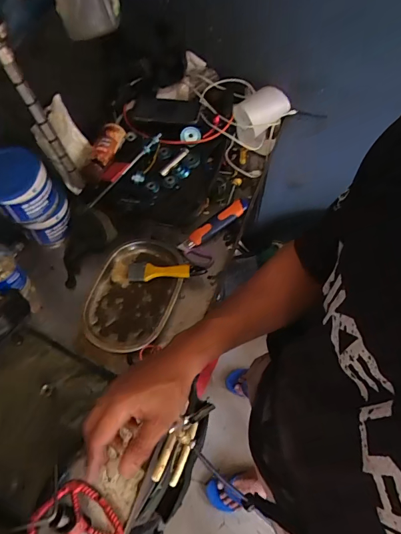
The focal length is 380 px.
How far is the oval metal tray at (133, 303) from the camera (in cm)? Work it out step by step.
Opposite edges: (161, 242), (106, 351)
Real size across the line of sight ~ 22.2 cm
Size in the image = sqrt((161 - 106)**2 + (351 - 242)**2) = 122 px
Depth = focal length * real size / size in the image = 380 * 22.2 / 122 = 69.1 cm
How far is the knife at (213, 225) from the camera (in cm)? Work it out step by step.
Opposite edges: (180, 249), (249, 200)
Real size across the line of sight ~ 16.9 cm
Size in the image = sqrt((249 - 180)**2 + (249 - 200)**2) = 85 px
Depth = focal length * real size / size in the image = 380 * 16.9 / 85 = 75.6 cm
